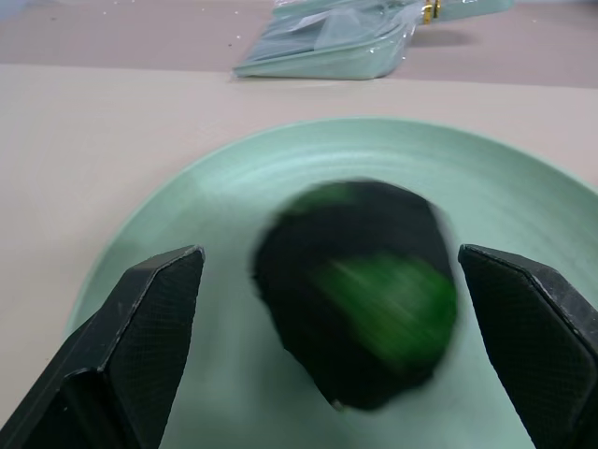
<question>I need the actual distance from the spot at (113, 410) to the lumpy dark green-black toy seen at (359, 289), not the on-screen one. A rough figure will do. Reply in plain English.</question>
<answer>Roughly 0.05 metres.</answer>
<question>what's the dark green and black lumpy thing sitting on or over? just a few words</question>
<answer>a pale green plate</answer>
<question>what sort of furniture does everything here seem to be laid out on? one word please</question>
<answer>table</answer>
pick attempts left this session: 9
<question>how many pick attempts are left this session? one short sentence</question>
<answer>there are 9 pick attempts left.</answer>
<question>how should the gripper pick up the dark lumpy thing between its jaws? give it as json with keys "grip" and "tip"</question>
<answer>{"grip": "gentle, from both sides", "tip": "close slowly and check it's held before lifting"}</answer>
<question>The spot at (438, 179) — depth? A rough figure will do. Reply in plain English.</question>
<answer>It's 0.17 metres away.</answer>
